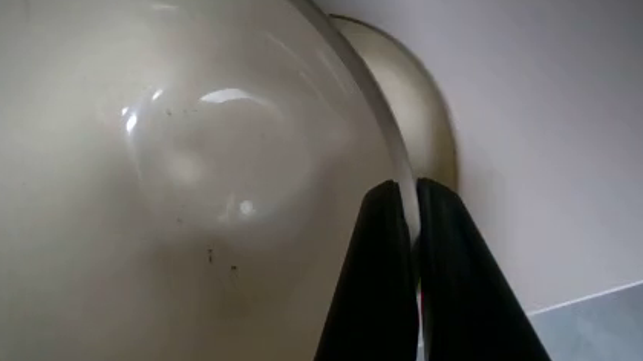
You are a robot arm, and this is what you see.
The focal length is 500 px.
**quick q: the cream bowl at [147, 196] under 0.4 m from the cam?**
yes

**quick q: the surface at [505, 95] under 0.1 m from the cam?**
no

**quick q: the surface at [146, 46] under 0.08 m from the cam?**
no

